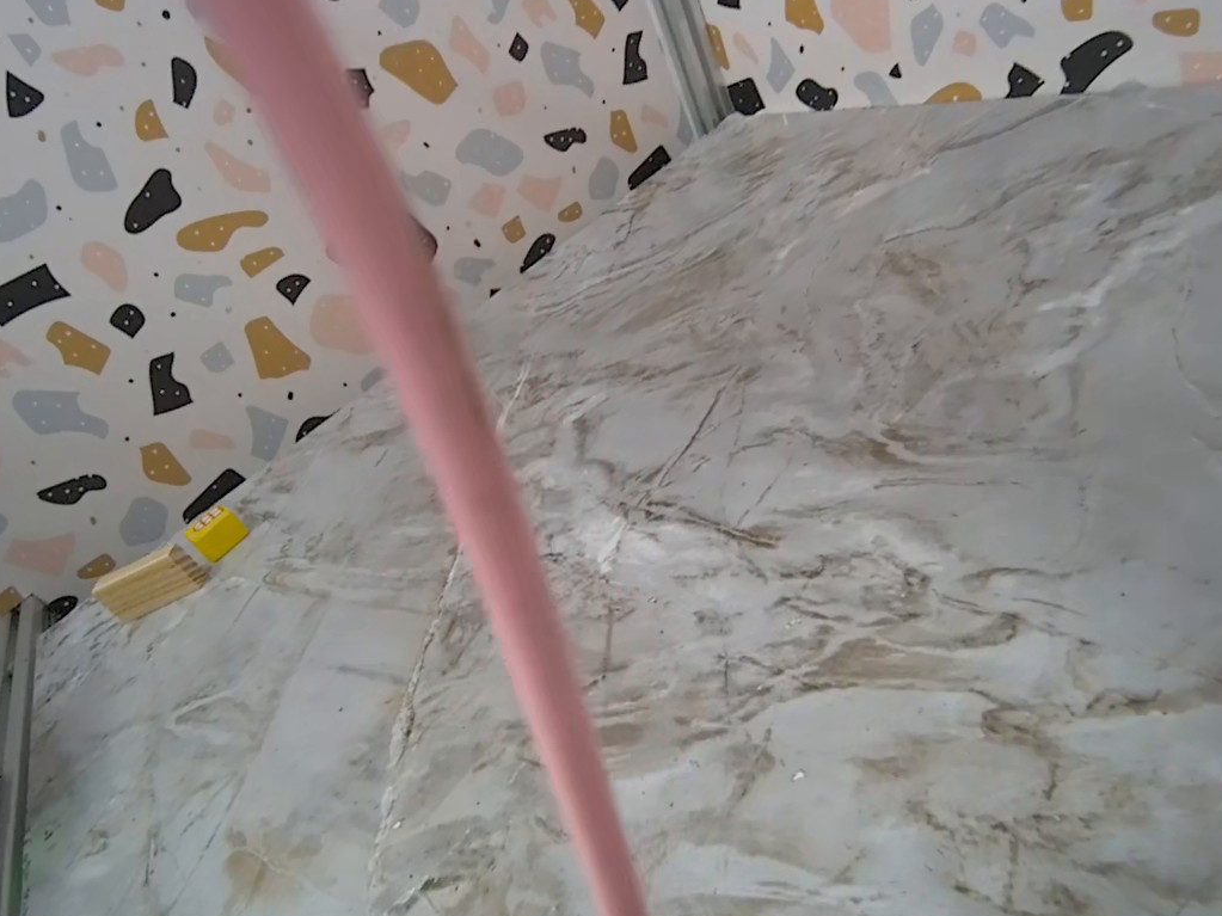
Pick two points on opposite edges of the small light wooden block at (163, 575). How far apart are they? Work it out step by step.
Real size ≈ 6.4 cm
Edge pixels: (106, 605), (195, 560)
Apparent size = √((195 - 106)² + (605 - 560)²) = 100 px
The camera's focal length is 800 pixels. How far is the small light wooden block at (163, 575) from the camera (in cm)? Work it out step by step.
Distance = focal length · real size / apparent size = 800 · 6.4 / 100 = 51.2 cm
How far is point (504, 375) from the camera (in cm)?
55.6
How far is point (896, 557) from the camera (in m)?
0.295
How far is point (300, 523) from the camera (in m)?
0.525
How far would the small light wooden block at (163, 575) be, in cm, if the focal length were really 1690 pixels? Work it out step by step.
Distance = focal length · real size / apparent size = 1690 · 6.4 / 100 = 108.2 cm
